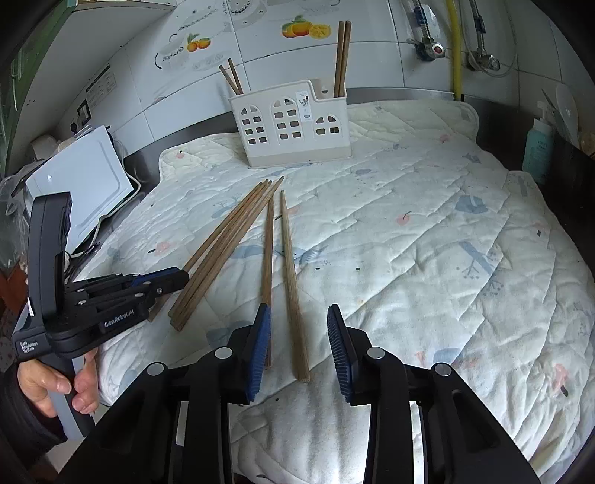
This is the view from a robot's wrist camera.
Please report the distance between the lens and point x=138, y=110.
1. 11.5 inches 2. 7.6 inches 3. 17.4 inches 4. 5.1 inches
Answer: 3.
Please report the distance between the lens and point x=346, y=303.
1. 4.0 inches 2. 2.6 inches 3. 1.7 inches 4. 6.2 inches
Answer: 4.
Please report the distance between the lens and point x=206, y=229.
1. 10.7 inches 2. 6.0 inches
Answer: 1.
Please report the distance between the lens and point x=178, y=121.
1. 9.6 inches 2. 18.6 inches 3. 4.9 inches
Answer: 2.
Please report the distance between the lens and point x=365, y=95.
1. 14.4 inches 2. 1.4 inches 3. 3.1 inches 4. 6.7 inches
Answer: 1.
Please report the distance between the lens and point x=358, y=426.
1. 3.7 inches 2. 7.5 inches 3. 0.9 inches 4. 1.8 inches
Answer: 1.
